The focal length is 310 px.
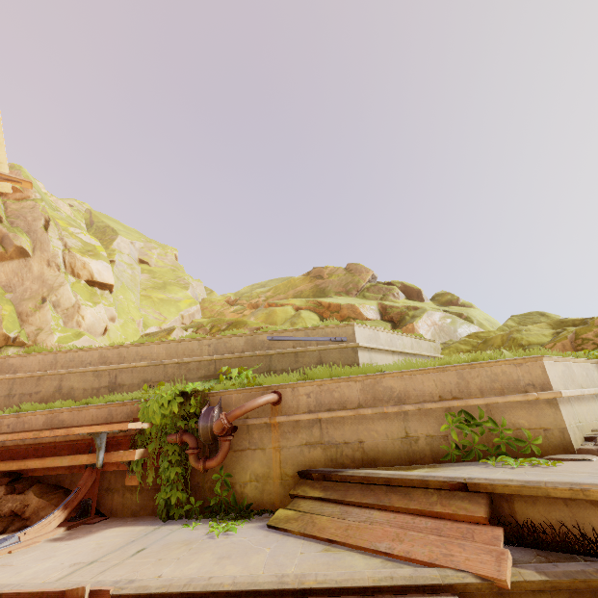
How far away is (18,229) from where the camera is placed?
42.5 feet

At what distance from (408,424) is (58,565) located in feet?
15.7

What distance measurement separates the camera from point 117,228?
2015cm

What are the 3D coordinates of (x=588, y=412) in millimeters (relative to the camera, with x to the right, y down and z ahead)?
(4678, 1841, 4902)

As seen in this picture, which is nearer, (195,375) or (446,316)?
(195,375)

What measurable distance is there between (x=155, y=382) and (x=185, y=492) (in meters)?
3.21

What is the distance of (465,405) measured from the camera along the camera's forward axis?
4721mm

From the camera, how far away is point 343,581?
2598 mm

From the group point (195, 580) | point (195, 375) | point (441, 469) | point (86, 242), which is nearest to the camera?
point (195, 580)

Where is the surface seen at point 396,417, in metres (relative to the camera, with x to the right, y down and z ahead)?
(1.56, 1.90, 4.90)

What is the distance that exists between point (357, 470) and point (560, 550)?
2273 mm

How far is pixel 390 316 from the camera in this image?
15.5 meters

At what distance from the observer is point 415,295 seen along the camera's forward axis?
19.5m

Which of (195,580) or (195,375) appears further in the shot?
(195,375)

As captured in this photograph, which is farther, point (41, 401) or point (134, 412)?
point (41, 401)

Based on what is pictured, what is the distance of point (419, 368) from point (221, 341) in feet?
15.9

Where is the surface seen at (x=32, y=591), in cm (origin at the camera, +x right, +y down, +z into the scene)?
(-248, 273, 288)

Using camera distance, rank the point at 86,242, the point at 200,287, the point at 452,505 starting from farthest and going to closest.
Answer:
the point at 200,287
the point at 86,242
the point at 452,505

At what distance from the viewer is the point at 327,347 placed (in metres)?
7.55

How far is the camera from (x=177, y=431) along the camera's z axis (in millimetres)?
5558

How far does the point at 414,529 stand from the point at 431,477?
658 millimetres

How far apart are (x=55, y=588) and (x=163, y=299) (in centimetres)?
1674

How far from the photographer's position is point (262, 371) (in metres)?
7.54
